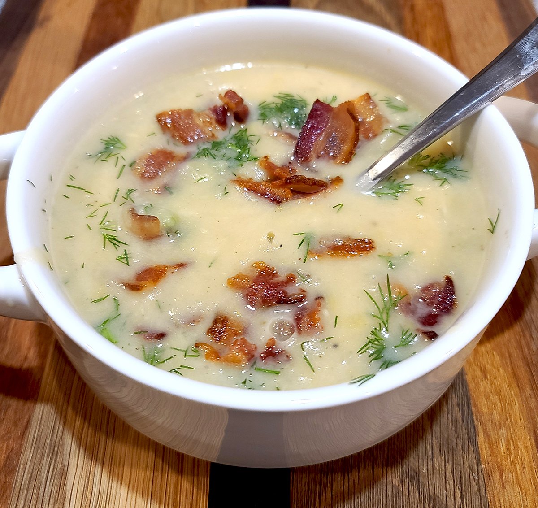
Q: closest to cam between the dill sprig at (230, 148) and the bowl rim?
A: The bowl rim.
Q: Give the true size of the crispy bacon piece at (283, 183) along its longest axis.
A: Around 0.028 m.
Q: Camera distance of the potato leek soup at (266, 227)?
A: Around 0.218 m.
Q: what depth is the crispy bacon piece at (283, 183) at
A: Around 0.226 m.
Q: Can the hand, opened 0.3 m, get around the bowl rim?
A: Yep.
Q: gripper aperture needed for the potato leek soup at (266, 227)?
A: Around 0.108 m.
